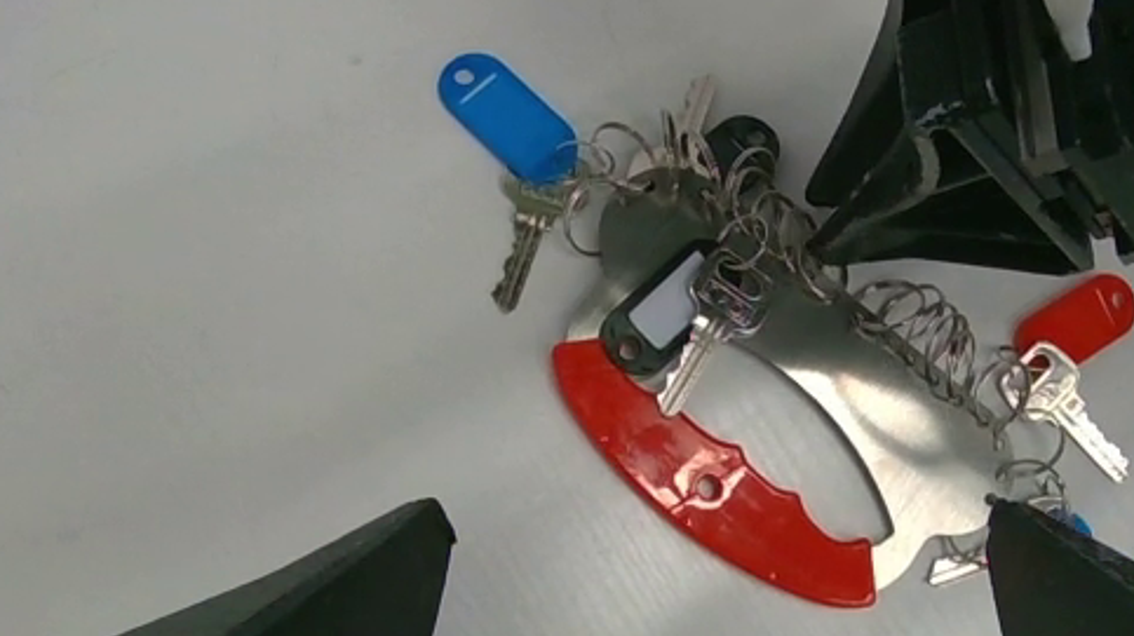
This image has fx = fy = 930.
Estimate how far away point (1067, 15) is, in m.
0.15
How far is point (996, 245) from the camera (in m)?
0.24
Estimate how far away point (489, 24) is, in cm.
28.5
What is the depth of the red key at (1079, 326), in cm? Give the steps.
True size ≈ 2.2 cm
Edges: (1060, 297), (1098, 354)
Apparent size = √((1098 − 1060)² + (354 − 297)²) = 69 px
Depth = focal length × true size ÷ apparent size = 930 × 2.2 ÷ 69 = 29.7 cm
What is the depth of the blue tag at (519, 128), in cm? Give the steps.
True size ≈ 5.0 cm
Edges: (449, 63), (570, 175)
Apparent size = √((570 − 449)² + (175 − 63)²) = 165 px
Depth = focal length × true size ÷ apparent size = 930 × 5.0 ÷ 165 = 28.2 cm
